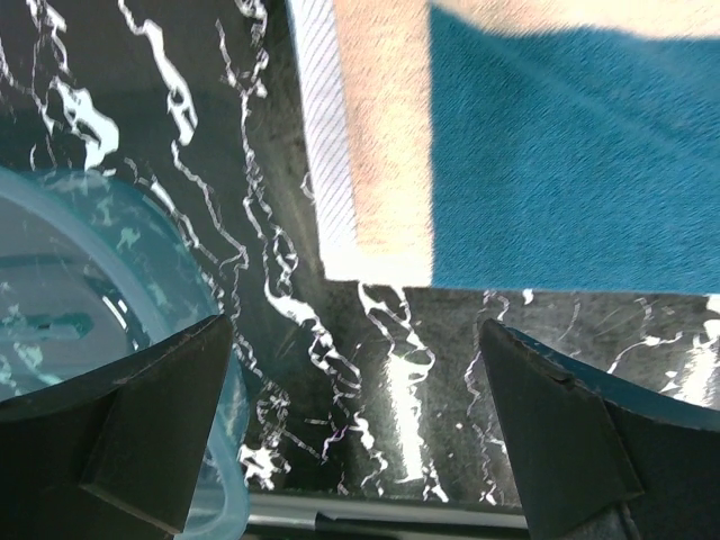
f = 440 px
Query: Is the towel at (498,143) less than 210 mm from where the fingers end?
Result: yep
